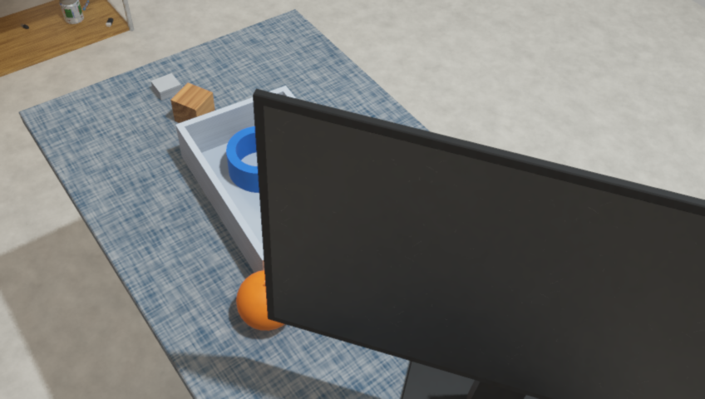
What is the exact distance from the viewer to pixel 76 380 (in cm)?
161.1

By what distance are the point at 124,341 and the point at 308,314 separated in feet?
3.616

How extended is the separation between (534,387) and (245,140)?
604 millimetres

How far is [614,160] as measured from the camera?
2.218 m

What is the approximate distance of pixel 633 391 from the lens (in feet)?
2.224

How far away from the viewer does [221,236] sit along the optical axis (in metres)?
1.009

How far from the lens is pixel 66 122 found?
1.139 m

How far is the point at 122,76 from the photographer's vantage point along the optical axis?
1223mm

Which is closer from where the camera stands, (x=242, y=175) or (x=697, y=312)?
(x=697, y=312)

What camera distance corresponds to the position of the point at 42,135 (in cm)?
111.6

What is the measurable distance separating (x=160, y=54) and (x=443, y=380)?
190.2 centimetres

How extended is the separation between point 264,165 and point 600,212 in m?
0.278

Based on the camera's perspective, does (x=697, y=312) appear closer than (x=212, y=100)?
Yes

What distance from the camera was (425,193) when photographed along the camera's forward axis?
540 millimetres

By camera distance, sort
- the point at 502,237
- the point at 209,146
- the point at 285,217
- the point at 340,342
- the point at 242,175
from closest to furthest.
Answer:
the point at 502,237, the point at 285,217, the point at 340,342, the point at 242,175, the point at 209,146

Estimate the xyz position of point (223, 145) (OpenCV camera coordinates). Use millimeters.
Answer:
(-222, -92, 1125)

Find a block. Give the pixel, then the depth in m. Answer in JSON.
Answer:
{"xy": [191, 103], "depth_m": 1.117}

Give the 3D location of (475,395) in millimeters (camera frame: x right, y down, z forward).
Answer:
(151, 241, 806)
